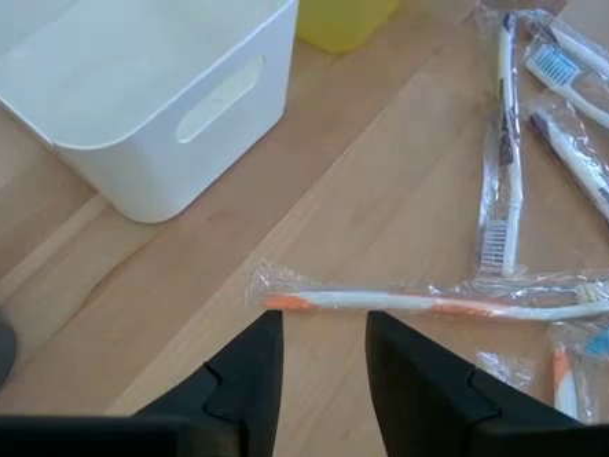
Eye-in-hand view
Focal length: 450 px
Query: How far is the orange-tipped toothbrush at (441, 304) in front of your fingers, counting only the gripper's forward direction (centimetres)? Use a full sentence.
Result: Looking down the gripper's axis, the fingertips are behind the orange-tipped toothbrush at (441, 304) by 9.7 centimetres.
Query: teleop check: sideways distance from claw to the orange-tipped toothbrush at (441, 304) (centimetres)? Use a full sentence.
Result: To be in line with the orange-tipped toothbrush at (441, 304), the fingertips should slide 6.7 centimetres right.
